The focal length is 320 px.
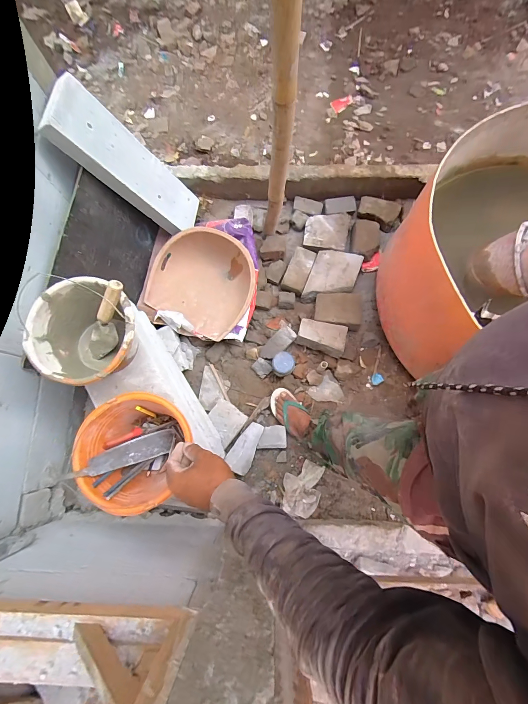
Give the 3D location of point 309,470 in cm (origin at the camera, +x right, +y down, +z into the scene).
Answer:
(18.0, 46.9, 124.7)

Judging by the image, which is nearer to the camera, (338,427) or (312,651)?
(312,651)

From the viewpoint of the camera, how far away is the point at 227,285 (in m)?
1.464

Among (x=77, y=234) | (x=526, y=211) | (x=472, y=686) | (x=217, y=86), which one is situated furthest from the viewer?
(x=217, y=86)

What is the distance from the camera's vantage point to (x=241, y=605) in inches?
23.60

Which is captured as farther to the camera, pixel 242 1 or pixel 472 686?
pixel 242 1

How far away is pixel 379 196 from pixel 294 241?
1.562ft

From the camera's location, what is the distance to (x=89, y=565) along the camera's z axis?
0.768 m

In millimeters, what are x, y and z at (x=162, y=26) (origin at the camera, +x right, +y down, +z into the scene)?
(-637, -2039, 1982)

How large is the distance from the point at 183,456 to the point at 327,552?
11.30 inches

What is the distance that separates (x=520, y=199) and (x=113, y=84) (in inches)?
94.69

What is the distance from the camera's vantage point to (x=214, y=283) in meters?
1.454

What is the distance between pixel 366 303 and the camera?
145.8 centimetres

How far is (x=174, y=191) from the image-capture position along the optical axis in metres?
1.315

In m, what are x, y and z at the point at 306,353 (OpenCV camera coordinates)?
(0.187, 0.007, 1.396)

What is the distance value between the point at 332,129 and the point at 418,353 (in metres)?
1.578

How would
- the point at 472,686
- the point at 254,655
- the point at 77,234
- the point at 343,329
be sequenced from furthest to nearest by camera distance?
the point at 343,329 > the point at 77,234 > the point at 254,655 > the point at 472,686

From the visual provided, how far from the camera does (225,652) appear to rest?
0.472m

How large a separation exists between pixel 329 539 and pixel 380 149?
6.801ft

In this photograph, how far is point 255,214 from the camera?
1590mm

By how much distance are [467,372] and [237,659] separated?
1.669ft

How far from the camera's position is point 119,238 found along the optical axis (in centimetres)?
124.3

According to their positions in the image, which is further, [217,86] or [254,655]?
[217,86]
